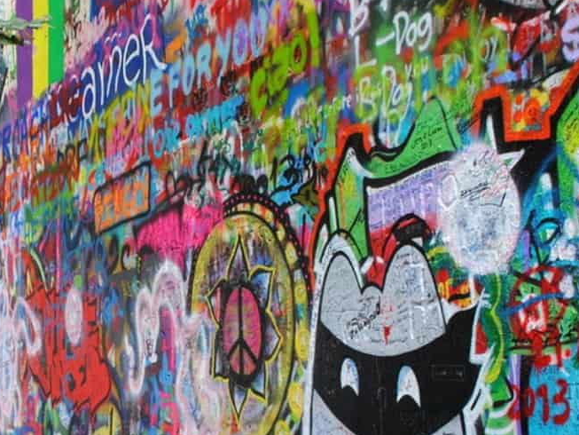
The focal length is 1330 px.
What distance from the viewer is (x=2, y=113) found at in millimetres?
9698

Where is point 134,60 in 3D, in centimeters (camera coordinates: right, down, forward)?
(-87, -88, 744)

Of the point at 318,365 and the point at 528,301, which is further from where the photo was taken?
the point at 318,365

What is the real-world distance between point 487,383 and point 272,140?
1860mm

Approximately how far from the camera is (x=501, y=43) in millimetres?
4449

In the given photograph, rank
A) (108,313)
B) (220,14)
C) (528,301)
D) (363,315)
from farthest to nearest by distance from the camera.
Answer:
(108,313) → (220,14) → (363,315) → (528,301)

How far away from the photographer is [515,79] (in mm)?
4361

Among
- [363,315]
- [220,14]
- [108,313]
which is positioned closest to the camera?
[363,315]

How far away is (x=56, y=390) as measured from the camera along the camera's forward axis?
8.58m

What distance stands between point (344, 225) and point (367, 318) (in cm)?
41

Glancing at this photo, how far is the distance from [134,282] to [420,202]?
295cm

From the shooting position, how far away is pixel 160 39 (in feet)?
23.4

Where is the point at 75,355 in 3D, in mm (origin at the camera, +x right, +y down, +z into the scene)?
(-1338, 863, 8250)

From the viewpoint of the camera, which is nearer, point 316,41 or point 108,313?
point 316,41

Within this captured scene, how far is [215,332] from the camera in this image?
6511 mm

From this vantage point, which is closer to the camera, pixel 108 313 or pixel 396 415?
pixel 396 415

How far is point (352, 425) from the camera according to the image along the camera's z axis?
17.5 ft

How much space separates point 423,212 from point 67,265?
4030 millimetres

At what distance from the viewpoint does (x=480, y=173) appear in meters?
4.53

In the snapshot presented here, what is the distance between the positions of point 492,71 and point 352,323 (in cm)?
130

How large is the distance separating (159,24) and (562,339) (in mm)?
3673

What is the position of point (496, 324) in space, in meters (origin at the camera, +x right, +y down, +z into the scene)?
(0.68, 0.35, 4.43)

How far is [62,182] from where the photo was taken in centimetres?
847
